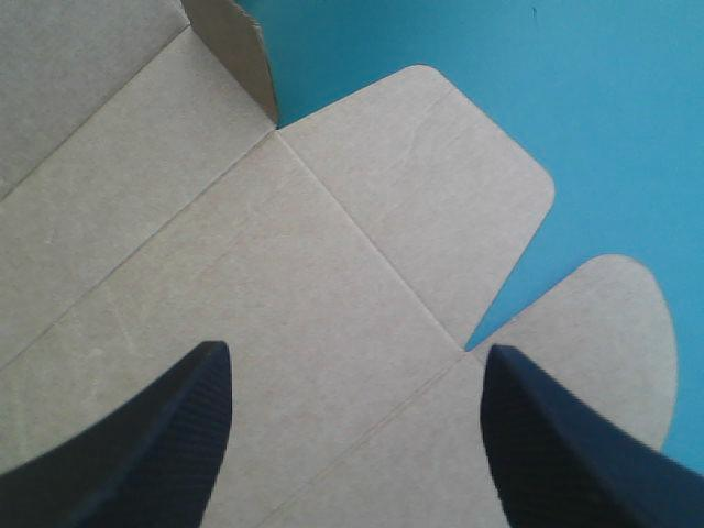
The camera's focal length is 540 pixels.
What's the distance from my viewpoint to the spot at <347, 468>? 28.8 cm
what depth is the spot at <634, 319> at 27.7 cm
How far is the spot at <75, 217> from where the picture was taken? 38.1 cm
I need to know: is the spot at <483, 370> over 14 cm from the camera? yes
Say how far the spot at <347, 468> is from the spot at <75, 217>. 25.1 cm
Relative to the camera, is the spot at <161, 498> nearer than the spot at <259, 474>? yes
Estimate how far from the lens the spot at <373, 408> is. 29.3 cm
